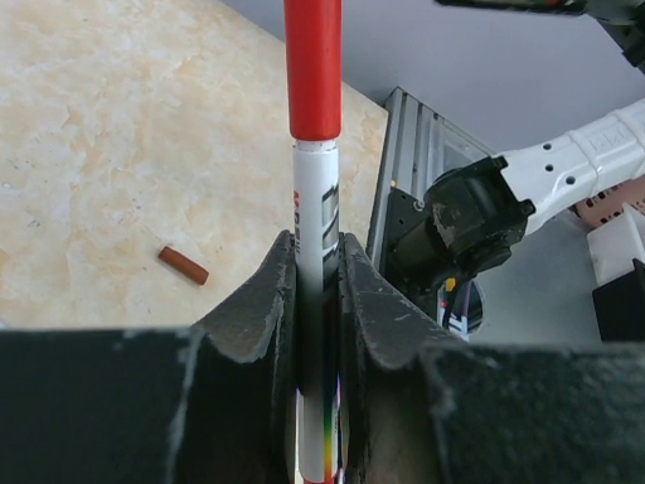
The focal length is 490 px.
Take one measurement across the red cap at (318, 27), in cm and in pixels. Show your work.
True size: about 1.1 cm
Edges: (285, 27), (340, 27)
Size in pixels = 340 - 285 = 55 px
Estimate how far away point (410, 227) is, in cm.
55.6
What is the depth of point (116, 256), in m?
0.370
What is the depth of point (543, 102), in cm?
71.8
